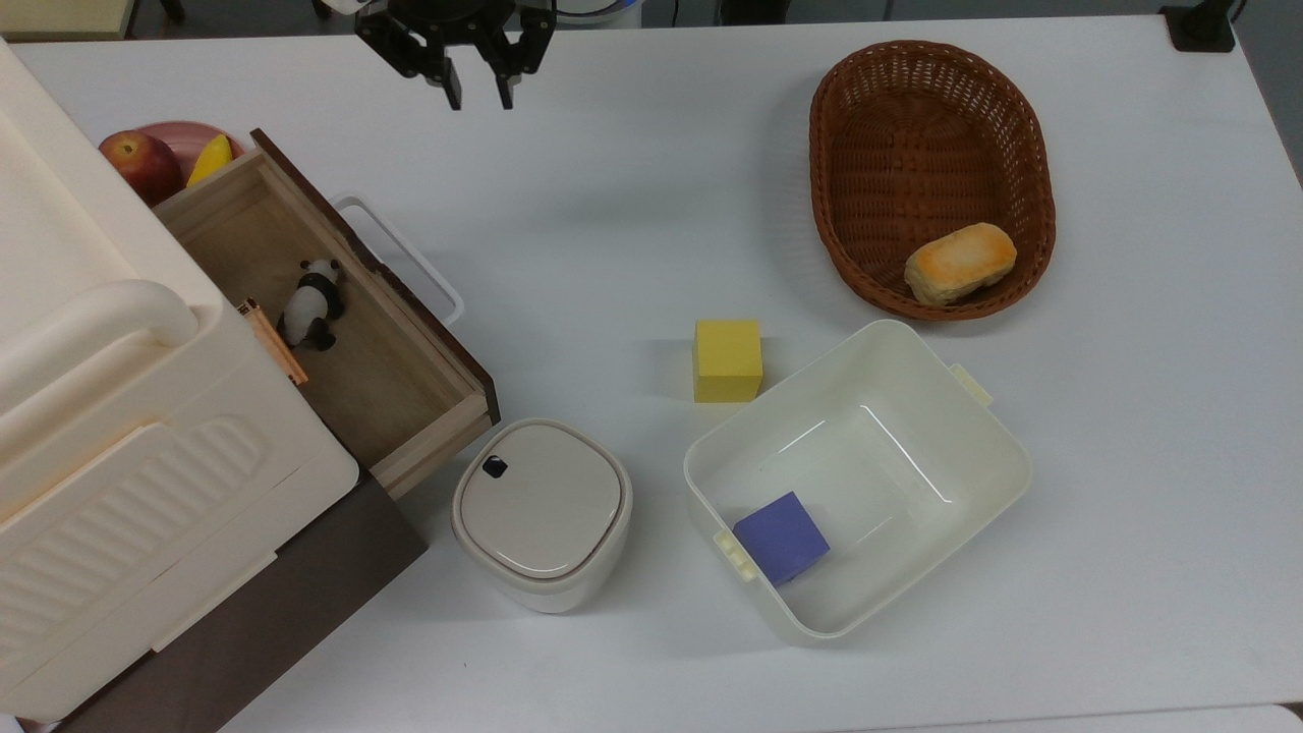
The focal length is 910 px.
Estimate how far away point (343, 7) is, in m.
0.492
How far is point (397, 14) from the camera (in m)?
0.596
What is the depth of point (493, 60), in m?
0.632
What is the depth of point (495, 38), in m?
0.635
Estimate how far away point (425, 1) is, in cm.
54.9
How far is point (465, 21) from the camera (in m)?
0.596
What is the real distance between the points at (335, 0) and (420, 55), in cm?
16.7
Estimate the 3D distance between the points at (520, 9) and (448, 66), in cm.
9.1
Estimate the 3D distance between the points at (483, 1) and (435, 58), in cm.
8.0
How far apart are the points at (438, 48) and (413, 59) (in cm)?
3.7
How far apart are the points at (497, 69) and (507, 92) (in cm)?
2.9
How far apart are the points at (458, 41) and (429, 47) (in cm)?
2.0
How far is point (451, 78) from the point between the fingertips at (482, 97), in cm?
3.0
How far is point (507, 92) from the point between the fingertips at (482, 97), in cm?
3.3
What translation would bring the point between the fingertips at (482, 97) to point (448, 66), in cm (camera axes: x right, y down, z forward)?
-1.9, -1.3, -3.2
